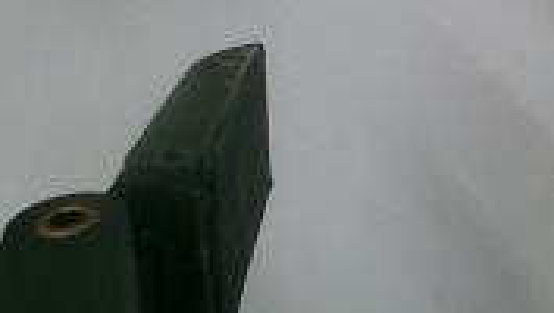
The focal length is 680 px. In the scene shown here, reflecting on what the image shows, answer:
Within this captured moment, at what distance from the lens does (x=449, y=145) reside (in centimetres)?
16.9

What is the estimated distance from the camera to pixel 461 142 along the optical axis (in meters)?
0.17

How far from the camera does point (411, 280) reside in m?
0.16

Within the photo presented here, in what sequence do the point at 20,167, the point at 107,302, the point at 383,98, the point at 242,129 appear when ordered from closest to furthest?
the point at 107,302 < the point at 242,129 < the point at 383,98 < the point at 20,167

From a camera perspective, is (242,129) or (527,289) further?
(527,289)

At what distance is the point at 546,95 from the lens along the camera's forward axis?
16.5 cm

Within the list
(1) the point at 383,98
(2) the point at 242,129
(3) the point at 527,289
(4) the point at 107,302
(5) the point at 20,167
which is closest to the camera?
(4) the point at 107,302

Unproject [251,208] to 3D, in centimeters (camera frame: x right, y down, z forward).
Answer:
(-0.3, 0.7, 9.5)

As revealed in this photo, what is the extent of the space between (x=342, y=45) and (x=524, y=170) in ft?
0.20

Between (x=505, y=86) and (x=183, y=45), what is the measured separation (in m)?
0.10

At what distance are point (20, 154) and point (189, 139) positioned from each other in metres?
0.14

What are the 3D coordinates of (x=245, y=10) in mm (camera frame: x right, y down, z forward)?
(-9, -44, 205)

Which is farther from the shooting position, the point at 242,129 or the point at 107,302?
the point at 242,129

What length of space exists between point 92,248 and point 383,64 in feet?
0.42

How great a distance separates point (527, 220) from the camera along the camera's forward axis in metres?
0.15

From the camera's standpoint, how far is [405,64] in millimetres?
181

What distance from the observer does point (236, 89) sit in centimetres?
9.0

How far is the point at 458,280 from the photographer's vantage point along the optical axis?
0.511 feet

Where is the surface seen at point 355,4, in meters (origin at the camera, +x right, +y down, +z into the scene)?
(0.023, -0.044, 0.194)

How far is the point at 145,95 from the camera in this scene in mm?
204

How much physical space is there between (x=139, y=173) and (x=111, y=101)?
5.40 inches

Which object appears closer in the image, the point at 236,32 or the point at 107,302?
the point at 107,302

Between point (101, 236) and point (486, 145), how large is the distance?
0.12m
